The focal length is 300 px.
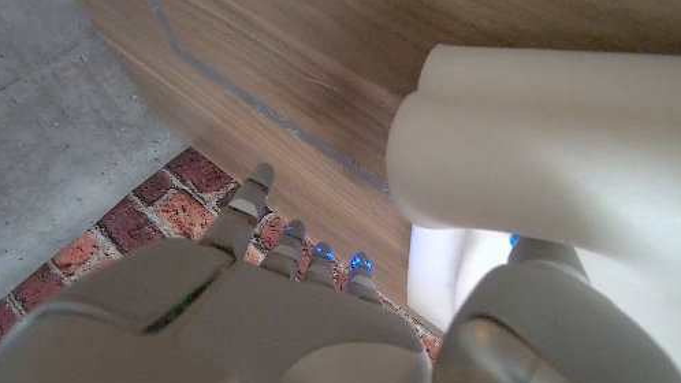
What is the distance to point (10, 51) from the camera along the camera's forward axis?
0.405 m

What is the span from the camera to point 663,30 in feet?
0.300

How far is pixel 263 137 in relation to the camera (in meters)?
0.345

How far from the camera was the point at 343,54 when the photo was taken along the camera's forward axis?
184 millimetres

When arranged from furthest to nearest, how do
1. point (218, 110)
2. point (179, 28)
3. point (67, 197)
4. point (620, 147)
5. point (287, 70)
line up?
1. point (67, 197)
2. point (218, 110)
3. point (179, 28)
4. point (287, 70)
5. point (620, 147)

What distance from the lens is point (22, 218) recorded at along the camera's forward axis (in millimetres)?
506

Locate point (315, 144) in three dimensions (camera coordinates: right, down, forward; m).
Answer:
(-0.022, -0.039, 0.279)

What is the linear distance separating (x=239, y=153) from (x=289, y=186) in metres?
0.093

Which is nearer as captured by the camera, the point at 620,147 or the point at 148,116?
the point at 620,147

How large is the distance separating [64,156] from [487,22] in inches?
24.98

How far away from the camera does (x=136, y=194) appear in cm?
53.7

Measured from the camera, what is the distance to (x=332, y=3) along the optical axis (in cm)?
16.6

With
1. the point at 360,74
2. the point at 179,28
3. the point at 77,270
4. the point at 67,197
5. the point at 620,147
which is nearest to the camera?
the point at 620,147

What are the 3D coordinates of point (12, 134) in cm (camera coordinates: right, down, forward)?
(-45.5, -7.1, 44.6)

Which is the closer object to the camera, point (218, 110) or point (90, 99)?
point (218, 110)

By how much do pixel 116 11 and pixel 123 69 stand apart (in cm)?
17.0

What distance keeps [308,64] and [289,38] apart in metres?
0.019

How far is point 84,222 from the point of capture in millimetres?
526

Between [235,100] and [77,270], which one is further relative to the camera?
[77,270]

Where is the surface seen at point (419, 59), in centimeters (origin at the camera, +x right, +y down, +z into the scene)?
(3.9, -6.0, 15.4)

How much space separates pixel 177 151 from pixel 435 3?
0.599 meters

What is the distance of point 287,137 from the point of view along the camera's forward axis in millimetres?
306

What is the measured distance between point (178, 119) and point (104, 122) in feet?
0.428
